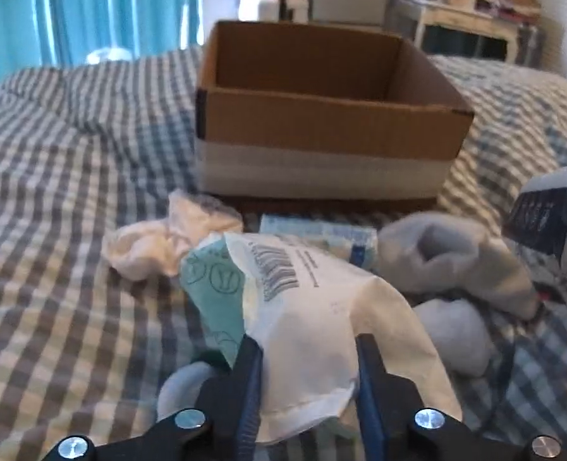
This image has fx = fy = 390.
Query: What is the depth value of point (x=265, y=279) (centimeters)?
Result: The camera is 12.5 cm from point (x=265, y=279).
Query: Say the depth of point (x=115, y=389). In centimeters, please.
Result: The depth is 17.4 cm.
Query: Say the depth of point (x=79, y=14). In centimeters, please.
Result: Its depth is about 174.1 cm.
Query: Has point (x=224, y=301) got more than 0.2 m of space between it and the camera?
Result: no
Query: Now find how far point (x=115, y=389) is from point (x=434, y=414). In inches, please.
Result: About 6.3 in apart.
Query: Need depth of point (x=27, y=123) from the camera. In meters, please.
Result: About 0.358 m.
